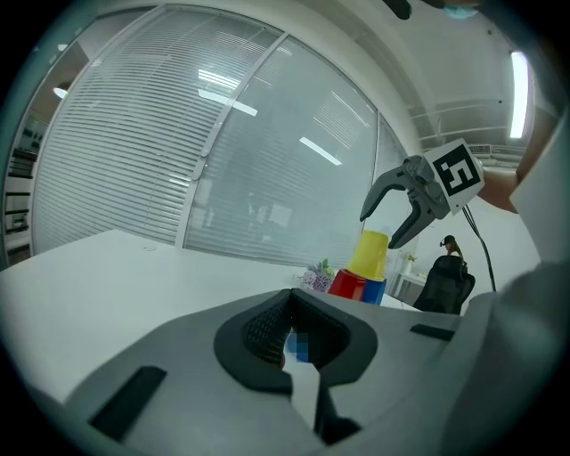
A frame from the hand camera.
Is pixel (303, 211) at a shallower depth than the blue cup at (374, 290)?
No

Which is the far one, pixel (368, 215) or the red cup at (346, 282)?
Pixel (368, 215).

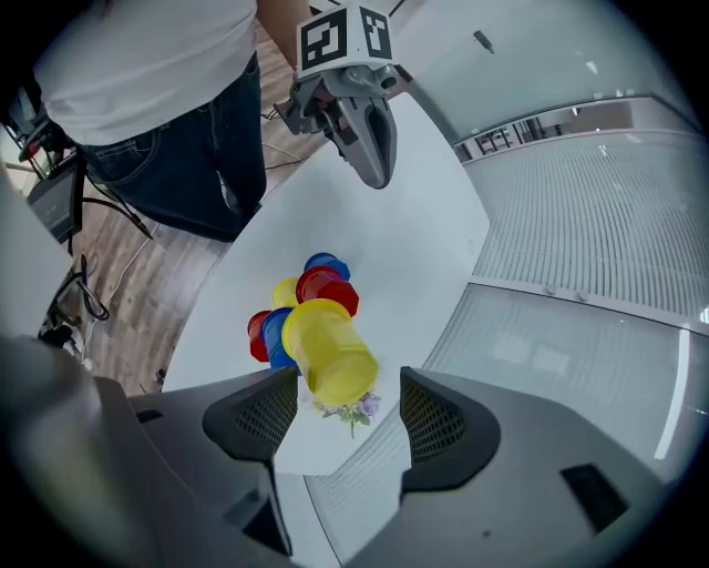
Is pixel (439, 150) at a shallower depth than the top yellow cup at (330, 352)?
No

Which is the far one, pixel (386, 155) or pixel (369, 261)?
Pixel (369, 261).

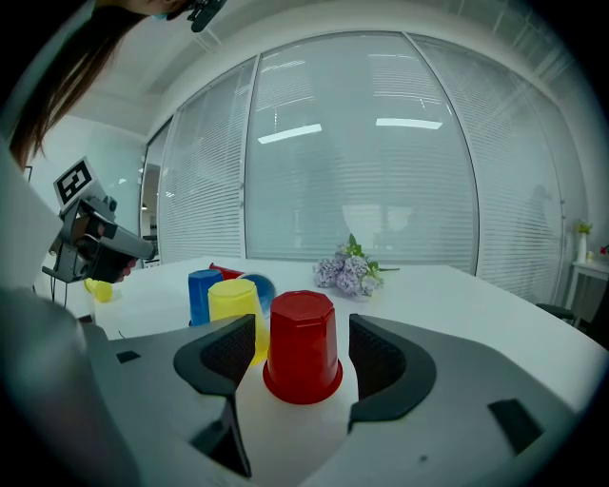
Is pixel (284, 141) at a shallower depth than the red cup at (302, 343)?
No

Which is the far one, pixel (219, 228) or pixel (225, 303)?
Pixel (219, 228).

